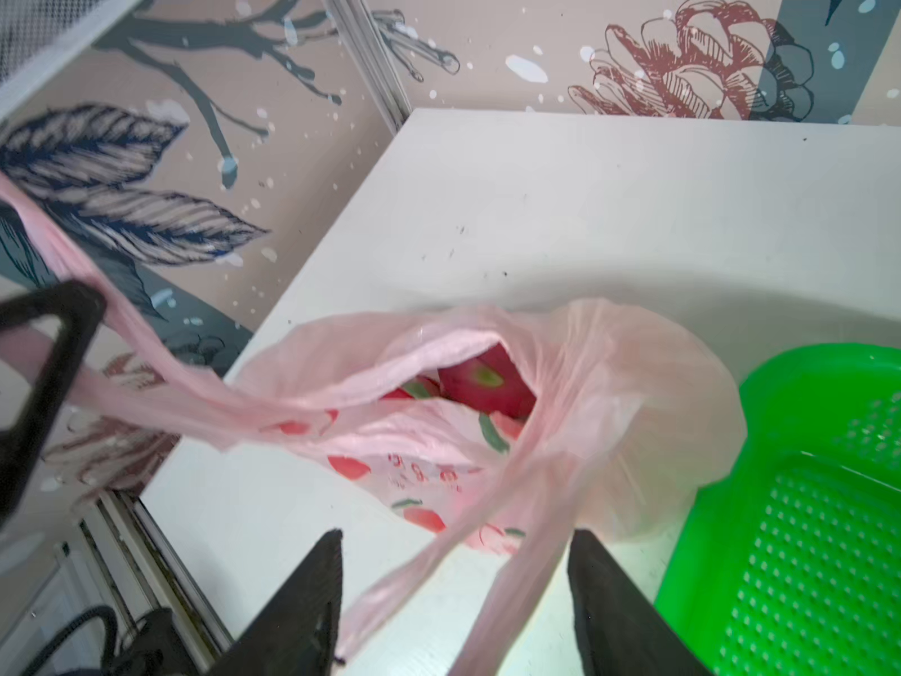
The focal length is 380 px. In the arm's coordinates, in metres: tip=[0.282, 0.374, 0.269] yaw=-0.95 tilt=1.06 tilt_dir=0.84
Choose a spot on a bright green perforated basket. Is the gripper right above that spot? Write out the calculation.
Bright green perforated basket: pixel (866, 497)
Going straight down, the gripper lands at: (576, 576)
Offset right in the image ≈ 0.198 m
Offset up in the image ≈ 0.043 m
Image right, in the arm's axes = (cos(yaw), sin(yaw)) = (cos(-0.95), sin(-0.95)) = (0.582, -0.813)
Image up, in the arm's axes = (-sin(yaw), cos(yaw)) = (0.813, 0.582)
Move = offset right × image right + offset up × image up = 0.198 × (0.582, -0.813) + 0.043 × (0.813, 0.582) = (0.150, -0.136) m
Target = tip + move = (0.282, 0.374) + (0.150, -0.136) = (0.432, 0.238) m
Length of the move = √(0.150² + (-0.136)²) = 0.202 m
Lined up (within 0.02 m)? 0.202 ≥ 0.02, so no
